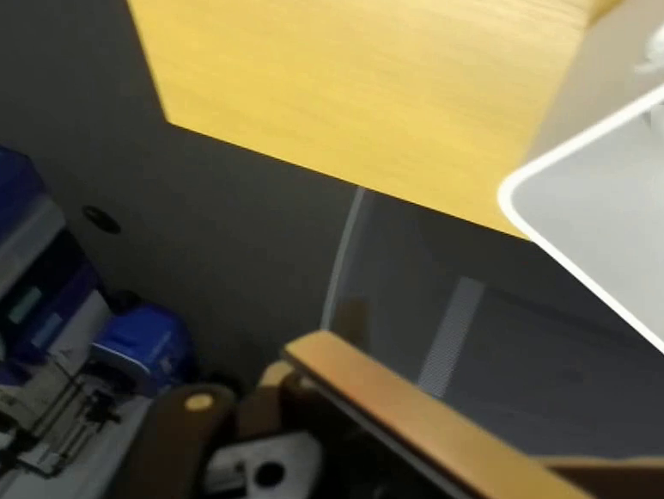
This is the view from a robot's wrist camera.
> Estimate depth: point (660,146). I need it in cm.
41cm
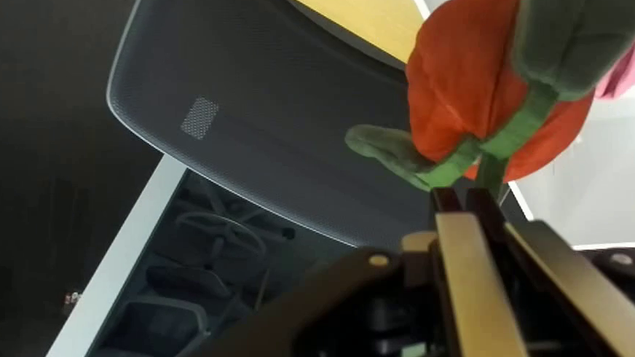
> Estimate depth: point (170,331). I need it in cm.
250cm
